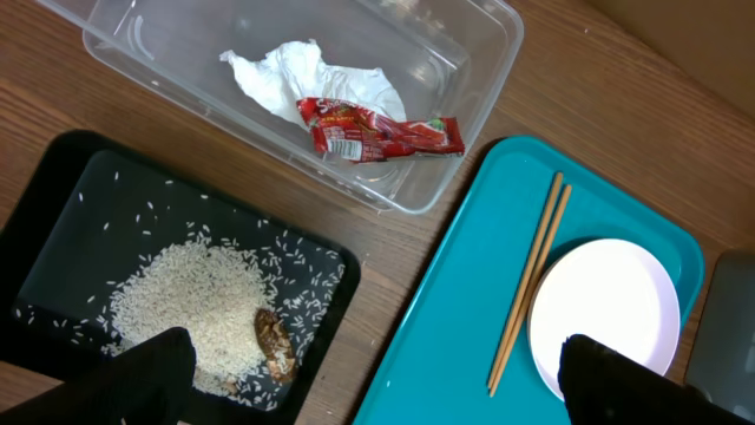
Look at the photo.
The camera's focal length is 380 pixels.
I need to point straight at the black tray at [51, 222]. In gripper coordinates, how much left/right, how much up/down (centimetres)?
28 cm to the left and 8 cm down

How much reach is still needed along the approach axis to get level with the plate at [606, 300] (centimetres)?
about 27 cm

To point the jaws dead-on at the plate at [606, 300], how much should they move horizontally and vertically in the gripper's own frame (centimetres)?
26 cm to the right and 20 cm down

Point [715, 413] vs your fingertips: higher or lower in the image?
lower

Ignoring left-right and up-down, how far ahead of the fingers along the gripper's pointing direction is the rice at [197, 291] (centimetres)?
about 21 cm

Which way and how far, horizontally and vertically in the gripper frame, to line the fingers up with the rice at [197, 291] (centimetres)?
16 cm to the left and 14 cm down

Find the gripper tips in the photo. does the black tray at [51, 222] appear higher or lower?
higher

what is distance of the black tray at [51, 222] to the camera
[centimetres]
about 32 cm

